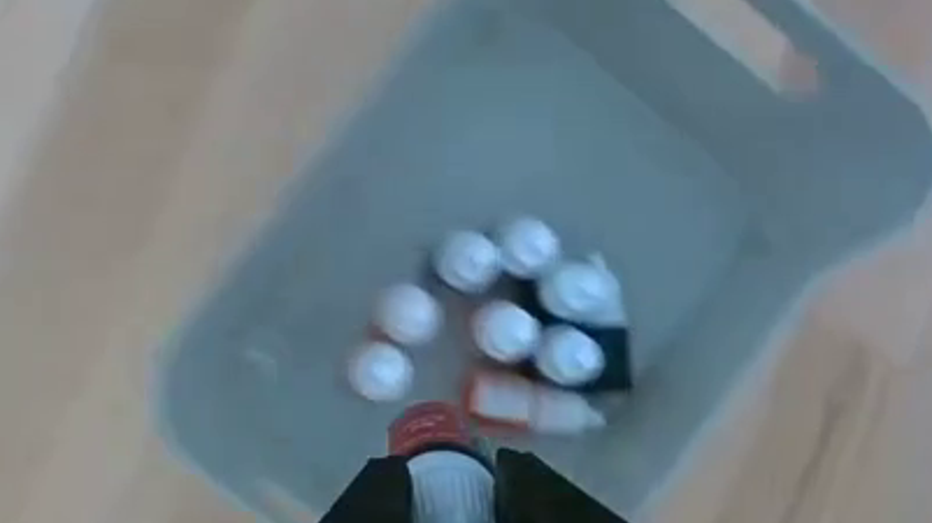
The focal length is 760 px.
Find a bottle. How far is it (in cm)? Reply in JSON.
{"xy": [514, 403], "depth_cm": 25.8}
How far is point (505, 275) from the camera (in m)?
0.268
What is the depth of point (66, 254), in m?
0.261
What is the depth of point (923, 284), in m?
0.288
